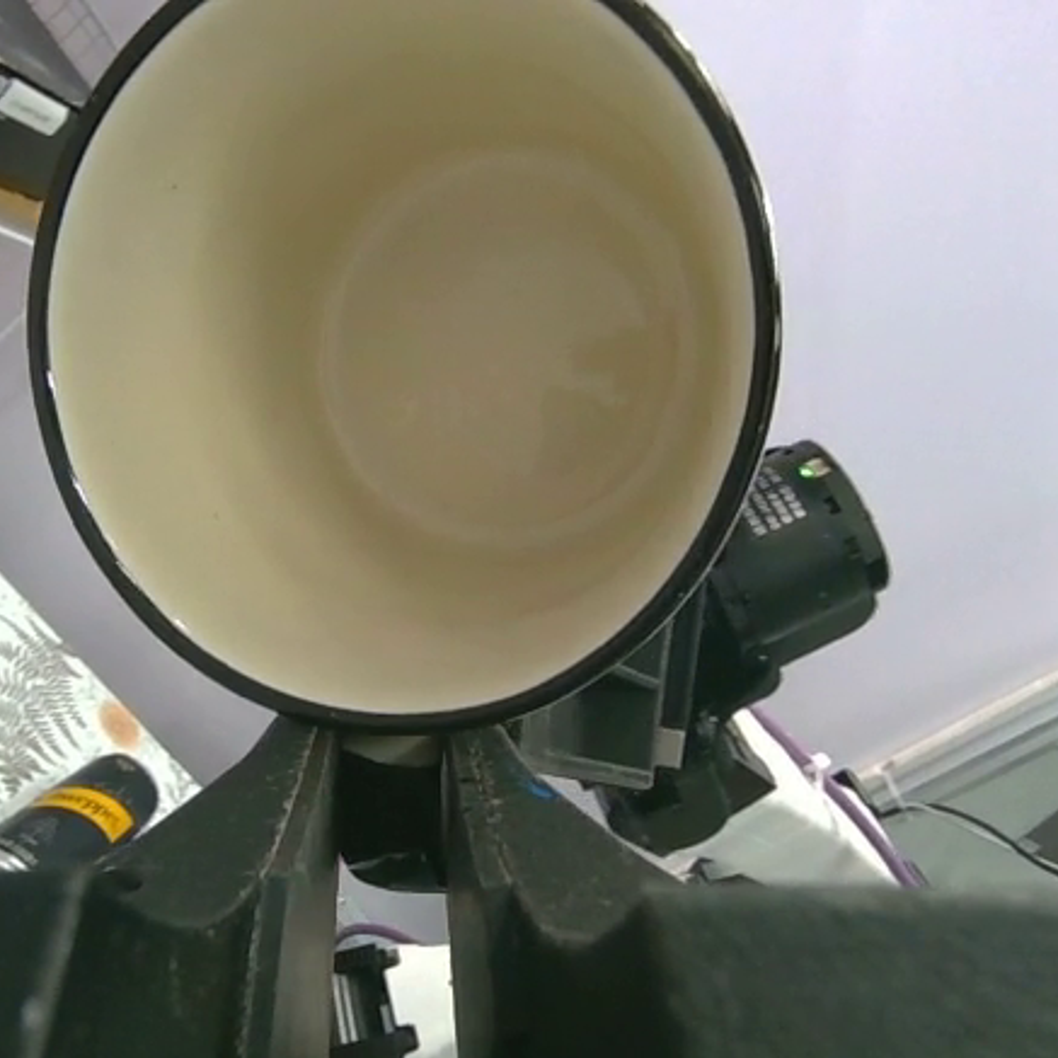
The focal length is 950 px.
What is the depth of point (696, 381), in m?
0.122
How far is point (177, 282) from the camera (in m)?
0.132
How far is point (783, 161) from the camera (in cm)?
60.8
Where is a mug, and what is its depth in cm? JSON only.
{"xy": [407, 303], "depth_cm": 14.5}
